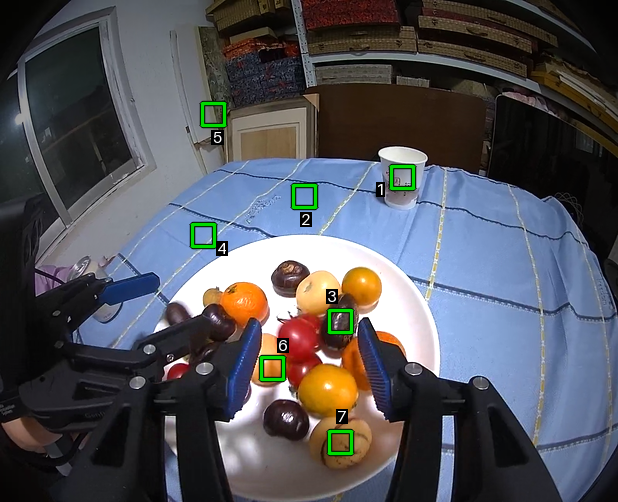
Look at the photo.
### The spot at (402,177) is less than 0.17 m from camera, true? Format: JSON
{"answer": false}

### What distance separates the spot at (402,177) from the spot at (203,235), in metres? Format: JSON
{"answer_m": 0.321}

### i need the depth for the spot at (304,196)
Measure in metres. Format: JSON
{"answer_m": 0.406}

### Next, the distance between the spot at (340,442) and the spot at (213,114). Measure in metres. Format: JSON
{"answer_m": 1.676}

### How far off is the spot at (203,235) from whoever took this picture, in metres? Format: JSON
{"answer_m": 0.366}

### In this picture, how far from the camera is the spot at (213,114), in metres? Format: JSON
{"answer_m": 1.227}

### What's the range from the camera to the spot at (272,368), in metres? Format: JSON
{"answer_m": 0.168}

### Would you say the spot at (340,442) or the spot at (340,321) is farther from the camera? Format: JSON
{"answer": "spot at (340,321)"}

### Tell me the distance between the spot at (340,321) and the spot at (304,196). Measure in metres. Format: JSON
{"answer_m": 0.285}

